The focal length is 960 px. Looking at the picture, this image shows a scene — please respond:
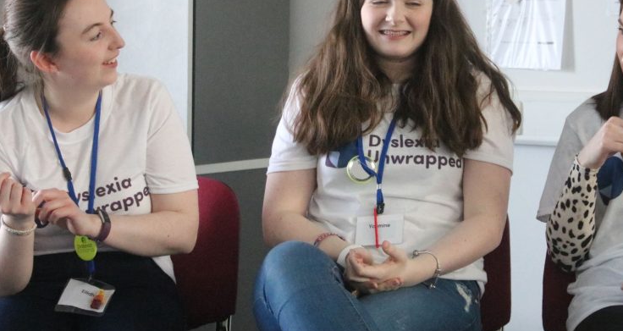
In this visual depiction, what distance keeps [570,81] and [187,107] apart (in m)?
1.20

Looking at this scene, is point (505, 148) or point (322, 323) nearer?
point (322, 323)

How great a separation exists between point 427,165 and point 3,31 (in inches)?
38.4

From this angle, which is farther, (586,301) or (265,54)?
(265,54)

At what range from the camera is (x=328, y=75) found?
222 cm

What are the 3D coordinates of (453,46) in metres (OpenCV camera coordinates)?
(0.32, -0.27, 2.18)

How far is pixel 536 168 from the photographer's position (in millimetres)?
3096

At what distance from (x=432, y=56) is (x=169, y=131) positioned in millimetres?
618

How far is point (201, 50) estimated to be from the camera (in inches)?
119

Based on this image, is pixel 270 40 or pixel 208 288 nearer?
pixel 208 288

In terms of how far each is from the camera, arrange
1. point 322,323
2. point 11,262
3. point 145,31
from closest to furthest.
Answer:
point 322,323
point 11,262
point 145,31

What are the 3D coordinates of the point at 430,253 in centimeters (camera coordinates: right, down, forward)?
(25, 18, 199)

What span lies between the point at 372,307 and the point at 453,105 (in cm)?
52

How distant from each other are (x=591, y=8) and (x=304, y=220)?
53.7 inches

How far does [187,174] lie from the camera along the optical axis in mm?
2158

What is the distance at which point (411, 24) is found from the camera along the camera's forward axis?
2.15 metres

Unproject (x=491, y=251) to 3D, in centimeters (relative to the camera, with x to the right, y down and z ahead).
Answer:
(41, 20, 218)

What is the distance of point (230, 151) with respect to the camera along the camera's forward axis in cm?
319

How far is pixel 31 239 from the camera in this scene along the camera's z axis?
193cm

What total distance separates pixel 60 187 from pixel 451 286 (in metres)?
0.86

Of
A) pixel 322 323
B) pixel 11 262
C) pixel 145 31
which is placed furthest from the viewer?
pixel 145 31

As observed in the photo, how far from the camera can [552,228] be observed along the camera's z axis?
2.03m

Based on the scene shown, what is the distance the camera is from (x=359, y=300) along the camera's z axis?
6.31 ft
